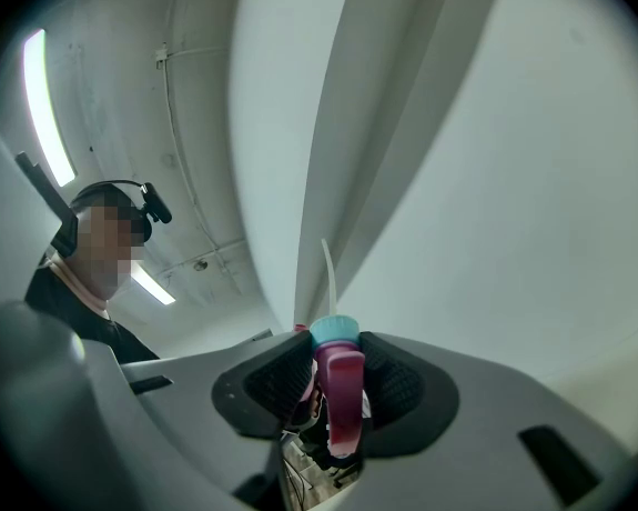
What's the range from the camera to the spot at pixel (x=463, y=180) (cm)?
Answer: 22.3 centimetres
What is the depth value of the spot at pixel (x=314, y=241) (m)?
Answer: 0.579 metres
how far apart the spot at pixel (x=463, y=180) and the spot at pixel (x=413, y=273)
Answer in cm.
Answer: 25.2 centimetres
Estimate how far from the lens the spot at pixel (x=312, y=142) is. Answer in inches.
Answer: 11.6 inches
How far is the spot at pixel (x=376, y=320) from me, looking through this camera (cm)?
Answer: 60.4 centimetres
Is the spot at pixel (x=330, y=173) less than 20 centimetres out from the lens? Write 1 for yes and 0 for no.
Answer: 0
